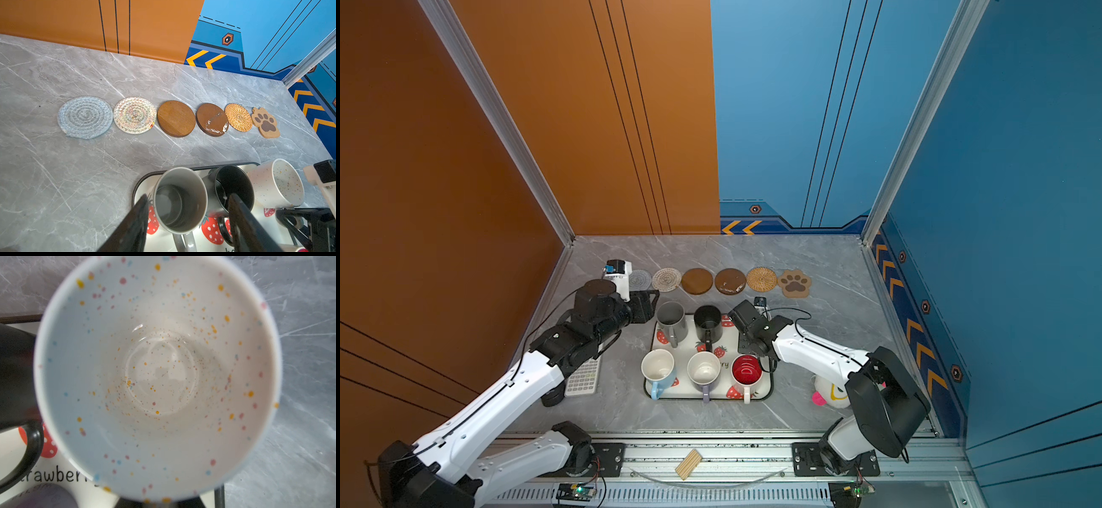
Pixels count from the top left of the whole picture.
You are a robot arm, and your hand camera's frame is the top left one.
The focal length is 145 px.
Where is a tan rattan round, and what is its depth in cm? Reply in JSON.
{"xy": [238, 116], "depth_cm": 49.7}
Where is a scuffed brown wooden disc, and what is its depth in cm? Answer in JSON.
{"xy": [212, 122], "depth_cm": 43.8}
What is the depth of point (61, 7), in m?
0.371
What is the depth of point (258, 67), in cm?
68.8
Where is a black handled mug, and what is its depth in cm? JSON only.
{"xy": [231, 184], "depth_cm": 31.3}
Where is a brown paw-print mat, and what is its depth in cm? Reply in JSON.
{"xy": [265, 122], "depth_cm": 52.8}
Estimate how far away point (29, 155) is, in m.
0.266
